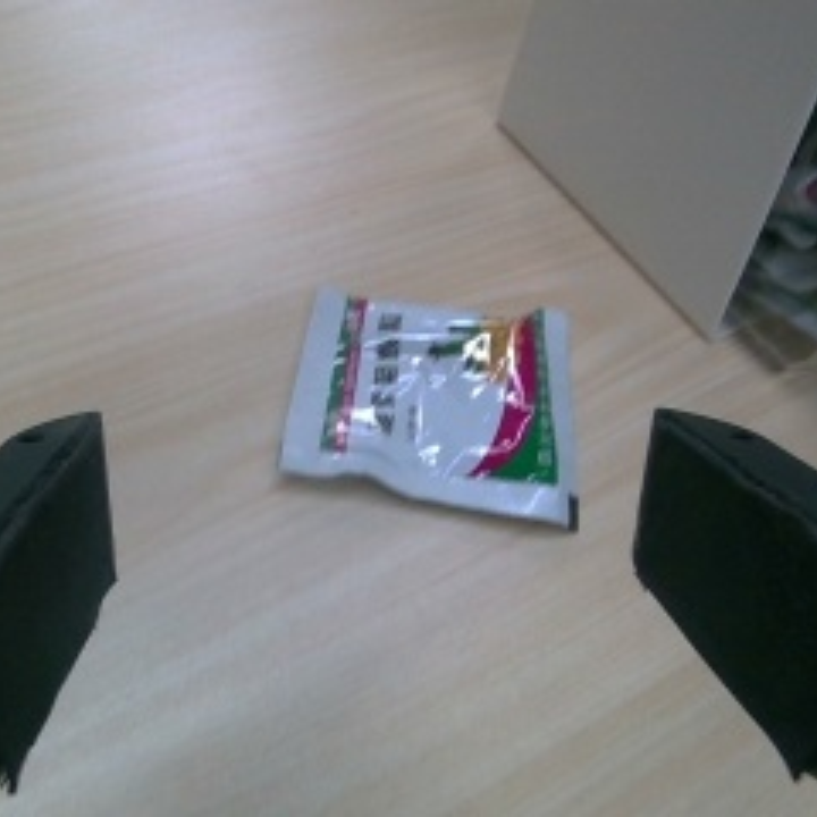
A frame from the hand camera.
- Can I get the width of the sachet at [427, 399] in centimetres? Return JSON.
- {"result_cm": 7.9}
- What distance separates the white box at [672, 137] from the sachet at [427, 399] in centimetres? Return JSON.
- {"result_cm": 11.2}
- Work out how far the white box at [672, 137] is from the camera's viewpoint. [centimetres] Return JSON.
- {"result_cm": 22.4}
